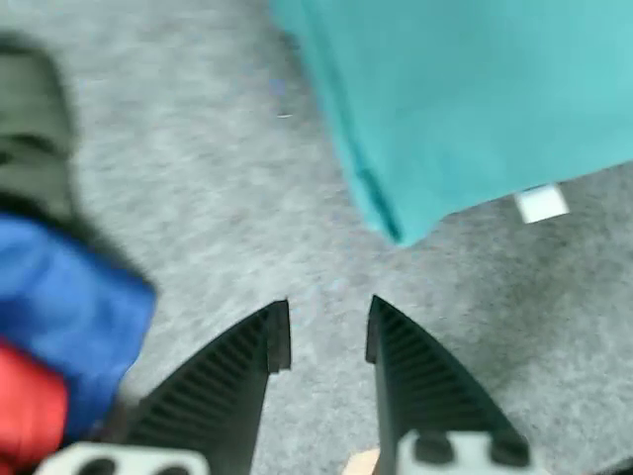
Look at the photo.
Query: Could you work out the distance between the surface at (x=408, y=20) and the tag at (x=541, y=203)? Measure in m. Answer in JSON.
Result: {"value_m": 0.097}
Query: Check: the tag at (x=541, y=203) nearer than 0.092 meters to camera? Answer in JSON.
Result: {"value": false}
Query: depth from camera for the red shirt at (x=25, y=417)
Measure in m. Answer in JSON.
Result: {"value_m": 0.187}
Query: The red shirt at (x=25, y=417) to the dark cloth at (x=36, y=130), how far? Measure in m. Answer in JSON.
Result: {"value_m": 0.118}
